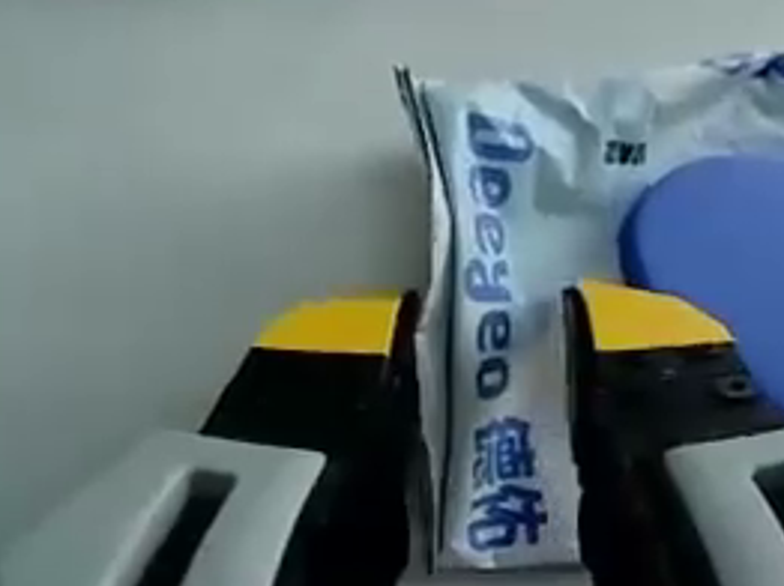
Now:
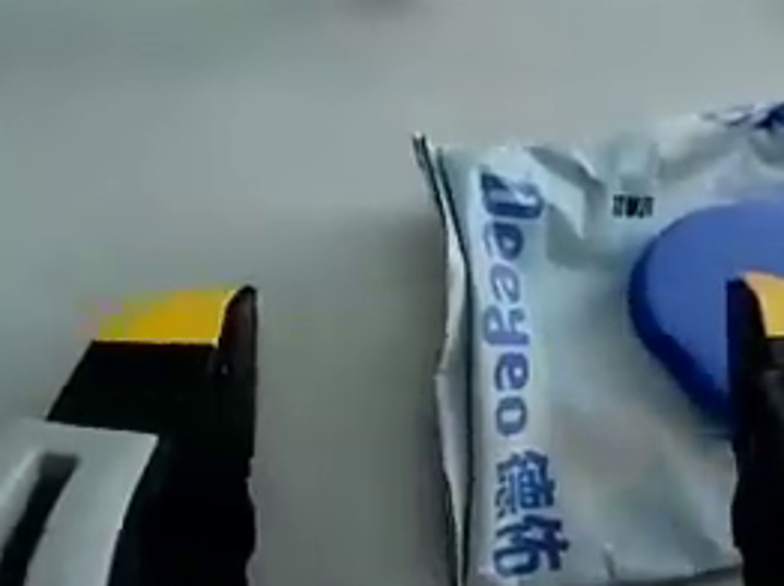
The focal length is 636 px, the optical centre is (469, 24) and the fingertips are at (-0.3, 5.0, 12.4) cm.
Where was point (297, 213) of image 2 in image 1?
[277, 158]
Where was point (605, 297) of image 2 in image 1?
[594, 250]
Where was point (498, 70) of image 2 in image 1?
[486, 3]
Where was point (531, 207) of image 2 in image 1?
[519, 150]
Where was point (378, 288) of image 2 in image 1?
[356, 235]
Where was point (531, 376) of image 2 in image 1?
[514, 335]
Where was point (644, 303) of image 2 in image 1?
[635, 257]
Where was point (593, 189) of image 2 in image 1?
[585, 133]
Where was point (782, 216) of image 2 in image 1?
[777, 173]
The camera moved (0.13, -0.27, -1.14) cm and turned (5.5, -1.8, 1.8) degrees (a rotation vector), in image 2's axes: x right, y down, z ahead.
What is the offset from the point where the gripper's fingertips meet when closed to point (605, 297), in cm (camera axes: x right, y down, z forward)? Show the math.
In image 1: (594, 250)
Lens distortion: too large to triangulate
Depth by eye ≈ 13.7 cm
Right of the camera ≈ 3.2 cm
Down from the camera ≈ 6.4 cm
From the fingertips = (right, down, depth) - fingertips = (3.2, 6.4, 13.7) - (-0.3, 5.0, 12.4) = (3.5, 1.4, 1.3) cm
Would the fingertips close on that exact spot? maybe
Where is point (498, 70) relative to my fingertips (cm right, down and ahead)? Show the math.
In image 1: (486, 3)
Lens distortion: small
Corrected for the turn = (486, 3) rotated by (-5.5, 1.8, -1.8) degrees = (506, 63)
Parallax in x = 506 - 498 = 8 px, too small to triangulate
Depth by eye ≈ 18.9 cm
Right of the camera = (x - centre x) × depth / focal length = (498 - 469) × 18.9 / 636 = 0.9 cm
Down from the camera = (y - centre y) × depth / focal length = (70 - 24) × 18.9 / 636 = 1.4 cm
From the fingertips = (right, down, depth) - fingertips = (0.9, 1.4, 18.9) - (-0.3, 5.0, 12.4) = (1.2, -3.6, 6.5) cm
Would the fingertips close on that exact spot? no
